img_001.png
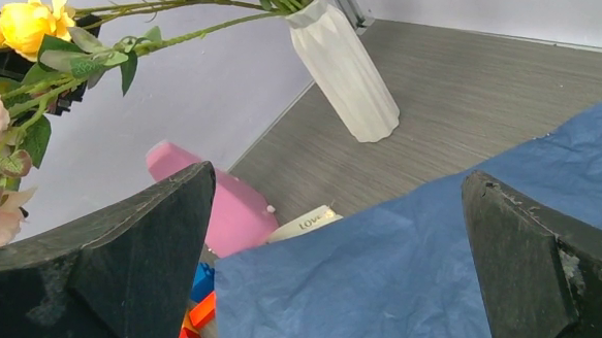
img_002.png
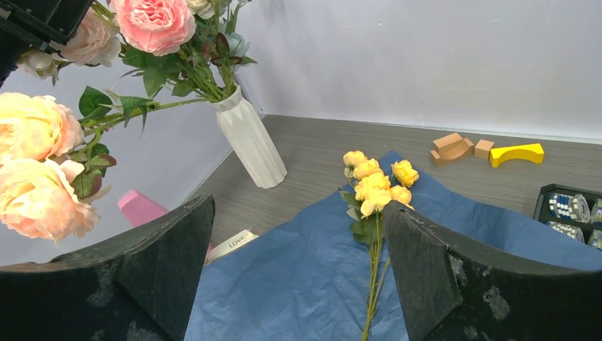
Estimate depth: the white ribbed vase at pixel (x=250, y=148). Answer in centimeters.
63.9

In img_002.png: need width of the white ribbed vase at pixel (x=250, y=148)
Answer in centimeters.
8.0

